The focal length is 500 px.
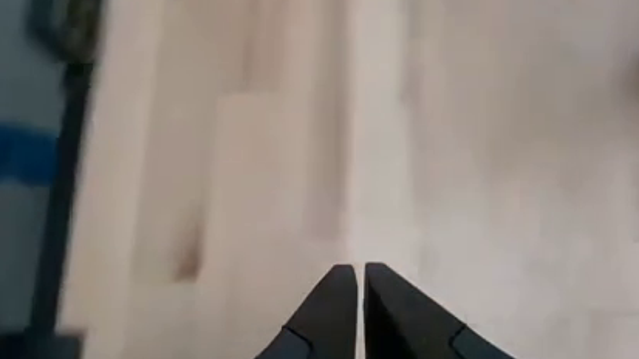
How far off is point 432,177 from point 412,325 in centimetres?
26.9

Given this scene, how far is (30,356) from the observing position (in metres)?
0.302

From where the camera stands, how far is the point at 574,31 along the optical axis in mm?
359

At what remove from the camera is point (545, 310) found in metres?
0.311

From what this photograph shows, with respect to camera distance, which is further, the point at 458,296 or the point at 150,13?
the point at 150,13

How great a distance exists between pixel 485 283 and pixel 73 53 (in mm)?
310

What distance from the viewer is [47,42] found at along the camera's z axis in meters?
0.320

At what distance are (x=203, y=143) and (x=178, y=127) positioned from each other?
21mm

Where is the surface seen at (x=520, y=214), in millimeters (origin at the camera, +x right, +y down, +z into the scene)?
(131, 23, 327)

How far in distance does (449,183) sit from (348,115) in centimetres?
8.2

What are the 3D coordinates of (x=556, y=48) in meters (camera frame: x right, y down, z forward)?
(0.166, -0.091, 0.356)

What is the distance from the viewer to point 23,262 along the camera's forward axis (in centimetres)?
110.1

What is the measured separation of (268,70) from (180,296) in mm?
166

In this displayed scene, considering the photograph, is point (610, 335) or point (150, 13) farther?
point (150, 13)

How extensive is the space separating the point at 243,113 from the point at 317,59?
0.215 ft

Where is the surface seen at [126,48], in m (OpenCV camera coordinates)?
(-0.141, -0.095, 0.364)

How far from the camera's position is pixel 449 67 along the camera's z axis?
0.355 meters

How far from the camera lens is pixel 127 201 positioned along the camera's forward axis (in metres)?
0.335

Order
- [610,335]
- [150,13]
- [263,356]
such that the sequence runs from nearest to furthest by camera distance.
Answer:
[263,356], [610,335], [150,13]

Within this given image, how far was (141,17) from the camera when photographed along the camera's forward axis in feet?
1.216

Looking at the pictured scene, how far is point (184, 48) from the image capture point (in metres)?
0.363

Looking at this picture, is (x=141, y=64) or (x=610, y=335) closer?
(x=610, y=335)

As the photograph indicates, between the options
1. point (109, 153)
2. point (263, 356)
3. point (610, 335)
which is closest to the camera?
point (263, 356)
